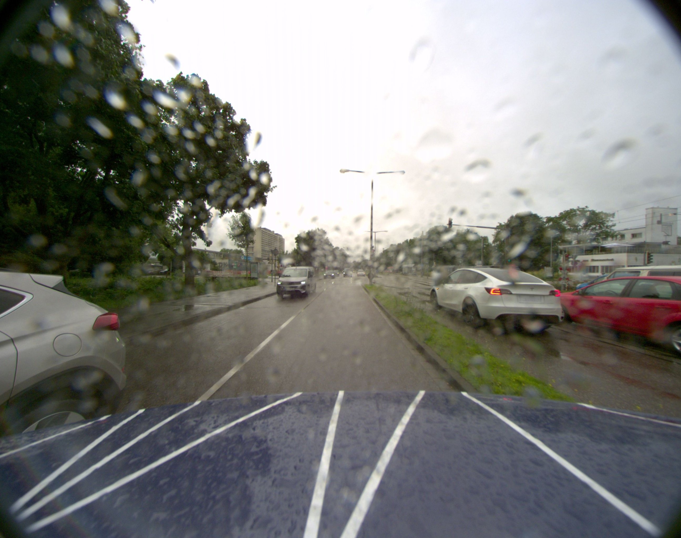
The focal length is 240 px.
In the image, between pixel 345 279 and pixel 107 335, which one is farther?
pixel 345 279

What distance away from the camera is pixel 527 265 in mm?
65398

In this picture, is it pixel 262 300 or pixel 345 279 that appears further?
pixel 345 279

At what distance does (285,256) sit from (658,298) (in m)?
60.1

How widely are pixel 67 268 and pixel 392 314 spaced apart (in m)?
19.6

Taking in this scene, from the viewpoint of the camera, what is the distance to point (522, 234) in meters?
65.6

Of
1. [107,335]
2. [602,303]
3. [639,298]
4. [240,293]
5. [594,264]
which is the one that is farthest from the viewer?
[594,264]

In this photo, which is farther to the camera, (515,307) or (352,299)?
(352,299)

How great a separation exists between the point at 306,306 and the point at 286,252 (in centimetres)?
5364

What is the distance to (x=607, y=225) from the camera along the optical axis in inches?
2467

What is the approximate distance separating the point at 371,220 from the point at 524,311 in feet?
53.4

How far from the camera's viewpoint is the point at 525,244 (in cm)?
6650

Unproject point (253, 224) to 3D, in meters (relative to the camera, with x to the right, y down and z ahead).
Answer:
(-8.37, -4.42, 22.73)

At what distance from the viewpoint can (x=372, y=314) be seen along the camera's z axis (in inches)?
343

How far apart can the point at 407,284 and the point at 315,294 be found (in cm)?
1551

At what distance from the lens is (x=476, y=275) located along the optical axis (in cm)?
666

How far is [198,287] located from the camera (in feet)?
47.1

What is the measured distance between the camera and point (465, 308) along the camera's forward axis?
6617 millimetres

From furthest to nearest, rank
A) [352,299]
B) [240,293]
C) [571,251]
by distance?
1. [571,251]
2. [240,293]
3. [352,299]

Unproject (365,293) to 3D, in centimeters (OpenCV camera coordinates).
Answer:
(169, 150, 1674)

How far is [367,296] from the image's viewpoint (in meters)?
14.6

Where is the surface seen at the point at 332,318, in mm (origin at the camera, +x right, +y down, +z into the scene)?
(-301, 1575, 8000)

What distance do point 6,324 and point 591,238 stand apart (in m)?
95.9
